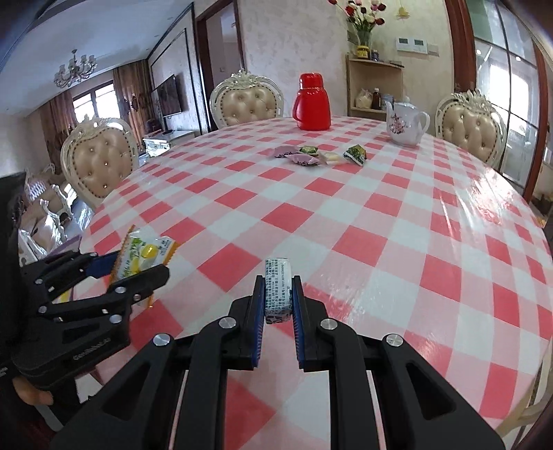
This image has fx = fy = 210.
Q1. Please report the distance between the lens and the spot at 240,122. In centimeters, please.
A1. ~133.4cm.

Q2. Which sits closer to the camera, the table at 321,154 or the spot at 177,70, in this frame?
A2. The table at 321,154.

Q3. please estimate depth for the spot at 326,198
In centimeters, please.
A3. ~33.5cm.

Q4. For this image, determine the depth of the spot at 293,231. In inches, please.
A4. ~10.8in.

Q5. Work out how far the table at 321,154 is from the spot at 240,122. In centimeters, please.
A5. ~110.1cm.

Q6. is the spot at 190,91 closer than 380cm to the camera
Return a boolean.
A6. True

